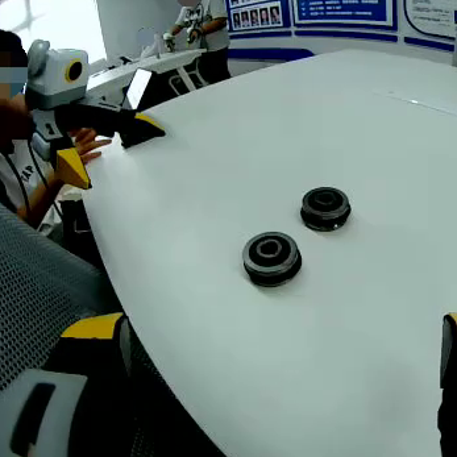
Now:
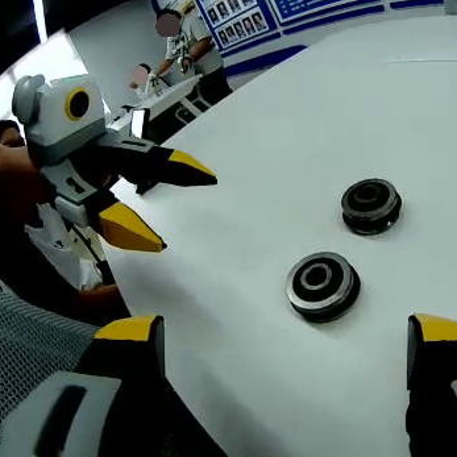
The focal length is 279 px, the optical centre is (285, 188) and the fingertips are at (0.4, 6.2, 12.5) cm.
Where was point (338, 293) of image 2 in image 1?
[283, 264]
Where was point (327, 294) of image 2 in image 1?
[274, 263]
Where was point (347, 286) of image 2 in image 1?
[290, 261]
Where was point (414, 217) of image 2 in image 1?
[360, 226]
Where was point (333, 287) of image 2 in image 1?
[280, 260]
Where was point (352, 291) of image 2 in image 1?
[293, 267]
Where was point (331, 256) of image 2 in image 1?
[284, 236]
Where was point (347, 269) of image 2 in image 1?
[293, 249]
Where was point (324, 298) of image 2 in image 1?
[271, 265]
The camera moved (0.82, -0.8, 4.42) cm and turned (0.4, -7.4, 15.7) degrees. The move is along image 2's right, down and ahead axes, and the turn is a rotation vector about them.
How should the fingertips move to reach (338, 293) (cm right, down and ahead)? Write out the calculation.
In image 1: (283, 264)
Lens distortion: too large to triangulate
Depth by eye ≈ 14.5 cm
Right of the camera ≈ 2.9 cm
Down from the camera ≈ 5.8 cm
Offset = (right, down, depth) - fingertips = (2.9, 5.8, 14.5) - (0.4, 6.2, 12.5) = (2.5, -0.4, 2.0) cm
Would closing now pinch that exact spot? no
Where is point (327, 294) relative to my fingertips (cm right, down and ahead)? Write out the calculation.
In image 1: (274, 263)
Lens distortion: too large to triangulate
Depth by eye ≈ 14.6 cm
Right of the camera ≈ 2.3 cm
Down from the camera ≈ 5.9 cm
Offset = (right, down, depth) - fingertips = (2.3, 5.9, 14.6) - (0.4, 6.2, 12.5) = (1.9, -0.3, 2.1) cm
Would closing now pinch that exact spot? no
